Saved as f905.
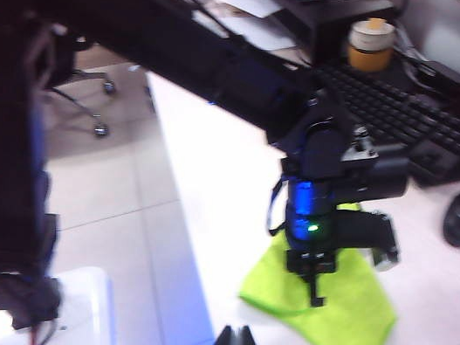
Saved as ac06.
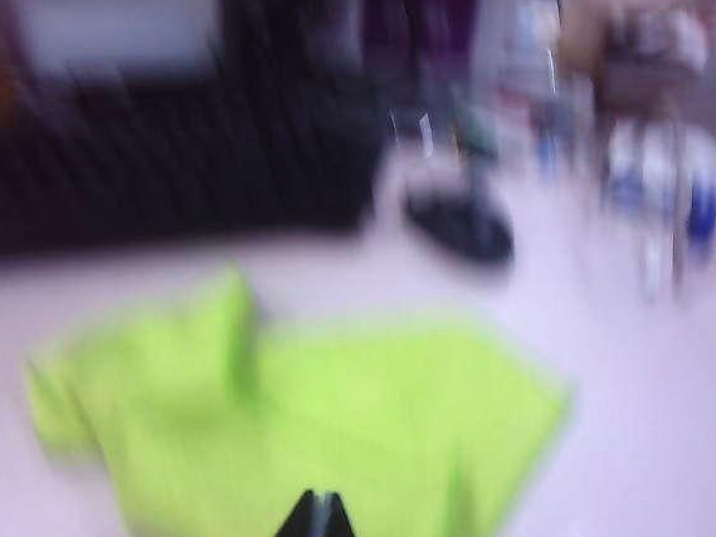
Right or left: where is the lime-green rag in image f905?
right
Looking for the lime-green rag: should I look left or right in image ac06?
left
